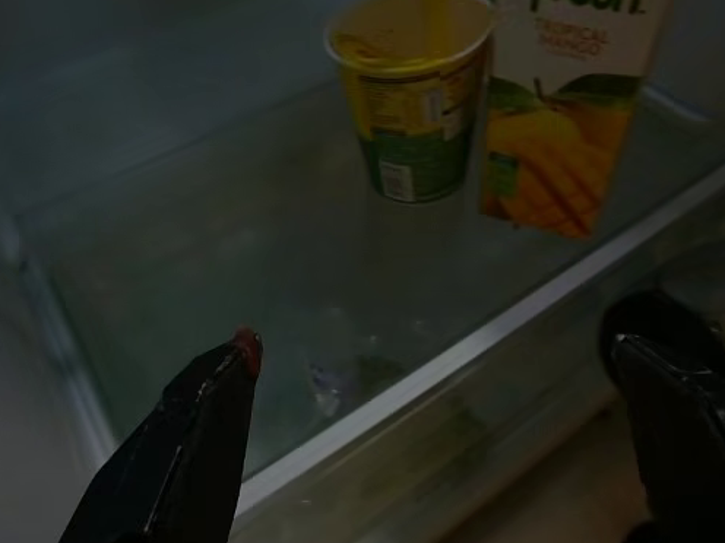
- Depth comparison between pixel <567, 266> and the carton located at <578, 81>: which is farther?
- pixel <567, 266>
- Depth comparison between pixel <626, 53> and pixel <468, 342>: which is farther?
- pixel <468, 342>
- Depth comparison between pixel <696, 183> and pixel <455, 517>: which is farther?
- pixel <455, 517>
